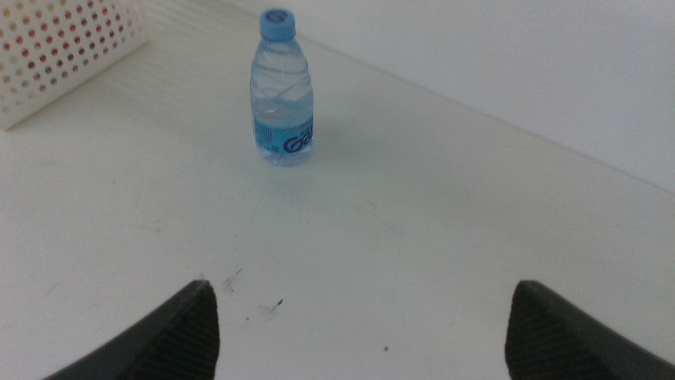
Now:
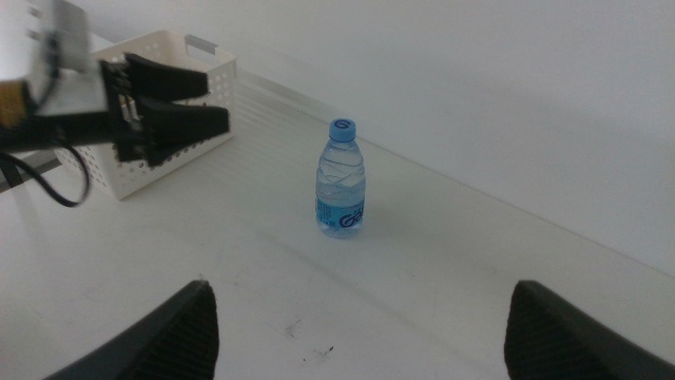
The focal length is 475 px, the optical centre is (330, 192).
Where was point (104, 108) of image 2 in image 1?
moved
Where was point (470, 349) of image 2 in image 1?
[443, 288]
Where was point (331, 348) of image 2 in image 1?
[280, 302]
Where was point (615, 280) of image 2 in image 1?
[598, 194]
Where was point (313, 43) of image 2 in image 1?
out of view
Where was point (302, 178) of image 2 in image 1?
[237, 93]
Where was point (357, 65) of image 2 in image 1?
out of view
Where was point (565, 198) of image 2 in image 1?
[546, 104]
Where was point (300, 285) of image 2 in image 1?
[239, 226]
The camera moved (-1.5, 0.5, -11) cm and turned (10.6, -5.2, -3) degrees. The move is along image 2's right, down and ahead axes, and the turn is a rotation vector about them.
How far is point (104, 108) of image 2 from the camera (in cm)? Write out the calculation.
Match in image 1: it moved, so can't triangulate
Depth by eye ≈ 36.4 cm
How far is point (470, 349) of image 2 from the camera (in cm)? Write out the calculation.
Match in image 1: (443, 288)
Lens distortion: small
With the camera's turn undone = (443, 288) rotated by (-10.6, 5.2, 3) degrees = (490, 396)
Disparity in y = 396 - 349 = 47 px
Pixels from centre = 396 - 192 = 204 px
Depth = (focal length · move down - pixels from centre · move ahead) / disparity = (475 · 0.5 - 204 · (-11)) / 47 = (237.5 - (-2244)) / 47 = 2481.5 / 47 = 52.8 cm
